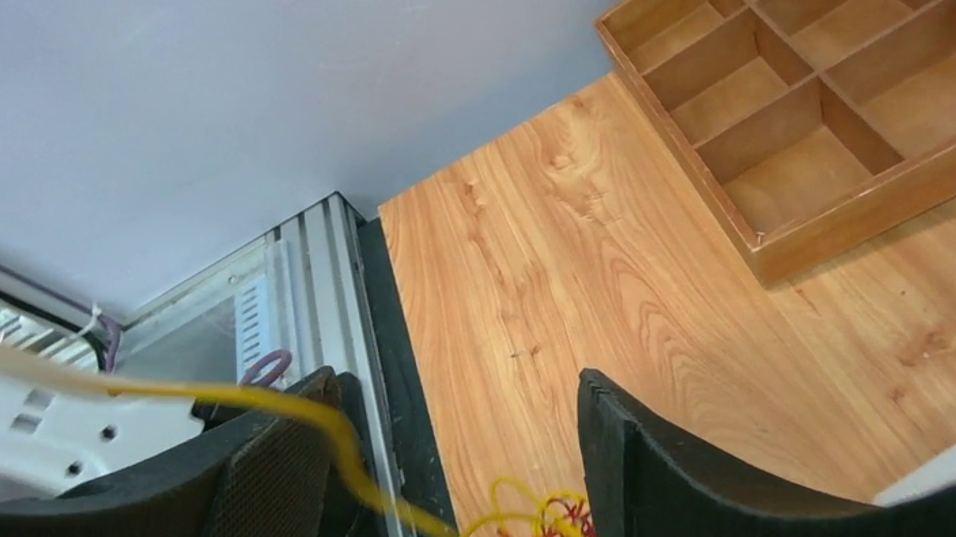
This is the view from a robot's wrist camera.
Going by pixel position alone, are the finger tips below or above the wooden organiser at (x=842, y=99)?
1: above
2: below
2: below
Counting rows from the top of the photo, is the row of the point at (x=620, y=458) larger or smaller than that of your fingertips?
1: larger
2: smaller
1: larger
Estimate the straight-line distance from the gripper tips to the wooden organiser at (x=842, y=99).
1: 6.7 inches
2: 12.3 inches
2: 12.3 inches
